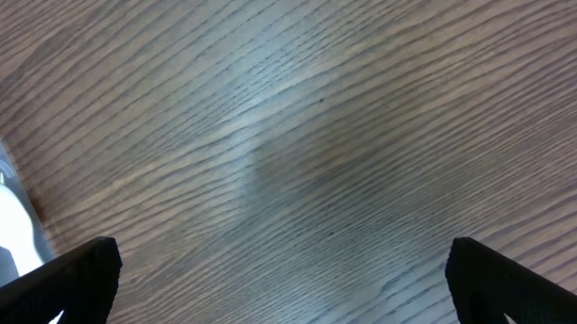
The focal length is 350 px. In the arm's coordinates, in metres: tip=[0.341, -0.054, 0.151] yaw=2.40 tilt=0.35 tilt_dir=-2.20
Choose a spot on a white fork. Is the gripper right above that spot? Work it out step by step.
White fork: at (6, 222)
Going straight down, the gripper lands at: (287, 162)
Offset right in the image: about -0.209 m
Offset up in the image: about -0.047 m
Image right, in the arm's axes = (cos(yaw), sin(yaw)) = (cos(2.40), sin(2.40)) = (-0.737, 0.675)
Image up, in the arm's axes = (-sin(yaw), cos(yaw)) = (-0.675, -0.737)
Move = offset right * image right + offset up * image up = -0.209 * (-0.737, 0.675) + (-0.047) * (-0.675, -0.737) = (0.186, -0.106) m
New position = tip + move = (0.341, -0.054) + (0.186, -0.106) = (0.527, -0.160) m
Distance to move = sqrt(0.186^2 + (-0.106)^2) = 0.214 m
Lined up (within 0.02 m)? 0.214 >= 0.02, so no
